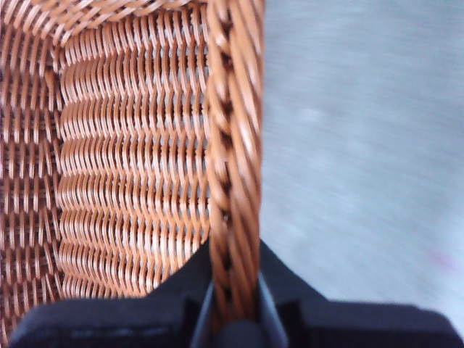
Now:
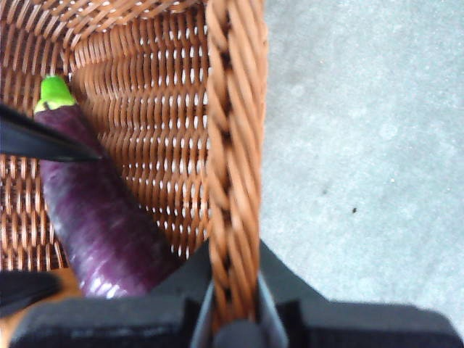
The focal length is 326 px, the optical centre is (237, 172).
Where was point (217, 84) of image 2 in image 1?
moved
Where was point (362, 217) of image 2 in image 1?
hidden
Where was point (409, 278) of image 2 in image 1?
[274, 226]
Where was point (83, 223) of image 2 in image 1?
out of view
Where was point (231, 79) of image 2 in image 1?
moved
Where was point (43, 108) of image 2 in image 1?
out of view
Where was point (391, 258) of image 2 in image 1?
hidden
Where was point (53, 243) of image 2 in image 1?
out of view
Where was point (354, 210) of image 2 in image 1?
hidden
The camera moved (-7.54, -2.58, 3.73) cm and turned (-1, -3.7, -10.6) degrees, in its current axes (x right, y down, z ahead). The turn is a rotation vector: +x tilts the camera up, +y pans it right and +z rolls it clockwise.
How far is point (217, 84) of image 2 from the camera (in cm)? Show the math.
Same point in image 1: it moved, so can't triangulate
Depth by eye: about 8.7 cm
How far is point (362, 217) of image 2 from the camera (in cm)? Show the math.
Same point in image 1: hidden, so can't triangulate
Depth by eye: about 23.1 cm
